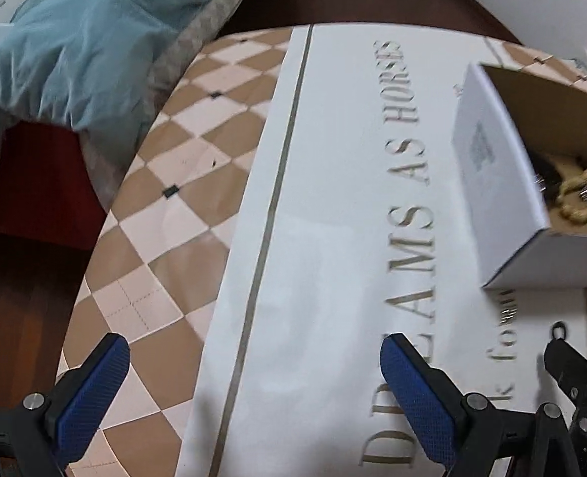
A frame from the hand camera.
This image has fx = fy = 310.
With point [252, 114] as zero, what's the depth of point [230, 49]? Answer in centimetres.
About 7.3 centimeters
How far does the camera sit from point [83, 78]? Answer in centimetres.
About 23.1 centimeters
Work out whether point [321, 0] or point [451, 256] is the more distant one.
Point [321, 0]
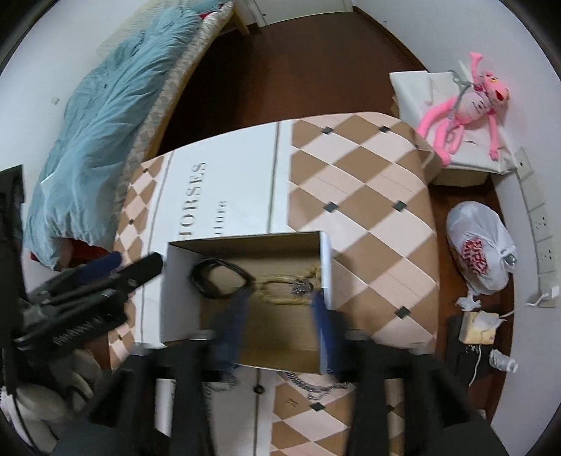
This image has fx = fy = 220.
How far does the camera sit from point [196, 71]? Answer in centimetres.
About 134.1 centimeters
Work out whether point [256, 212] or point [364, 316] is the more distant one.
Point [256, 212]
